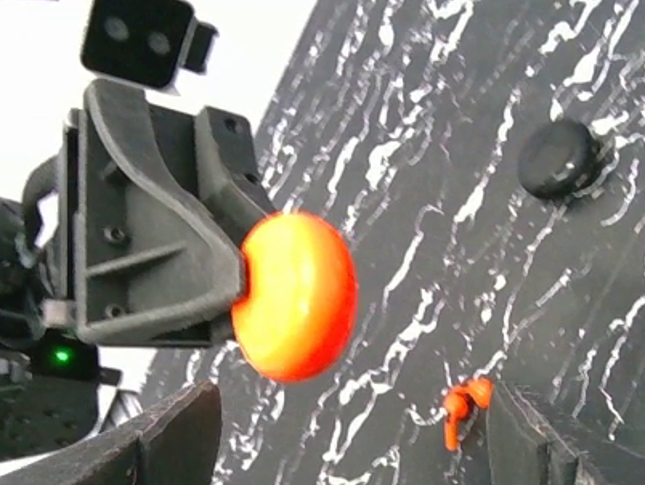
To fit around the black round disc, the fingers should spread 4 cm.
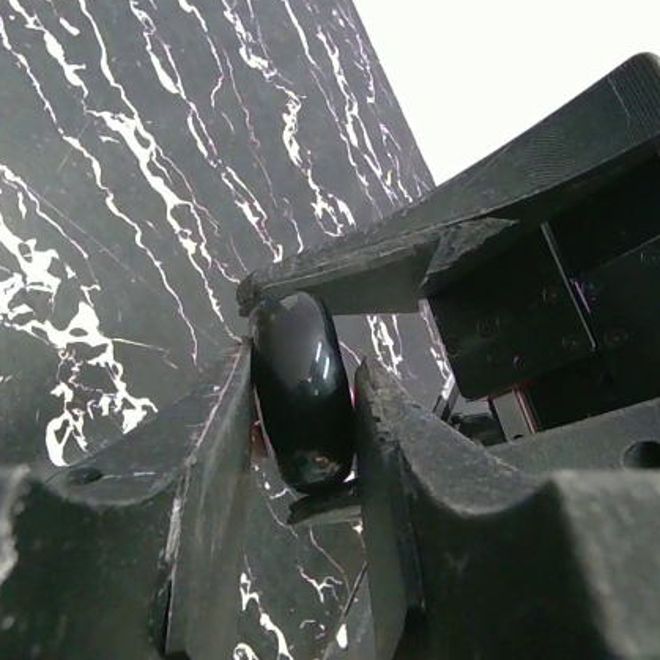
To fit around the glossy black round disc, the fingers should spread 2 cm.
